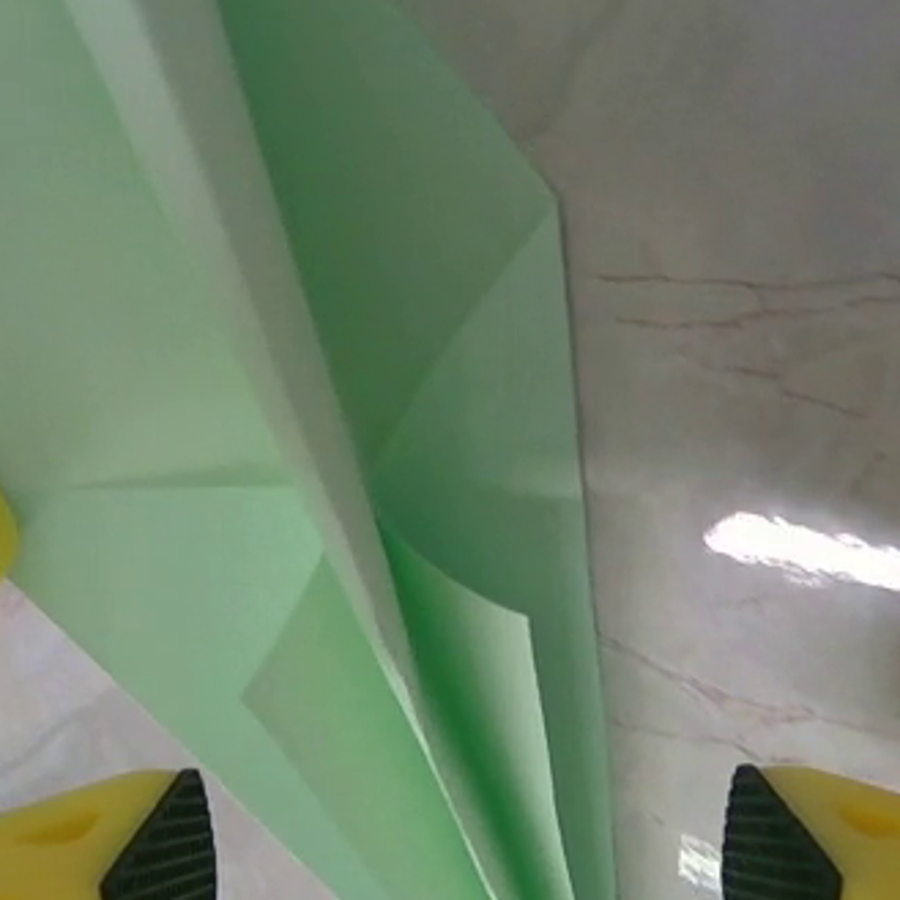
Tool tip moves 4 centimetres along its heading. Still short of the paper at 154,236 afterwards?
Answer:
yes
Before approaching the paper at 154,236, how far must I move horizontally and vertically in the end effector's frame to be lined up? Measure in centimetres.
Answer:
left by 3.9 centimetres, up by 3.3 centimetres
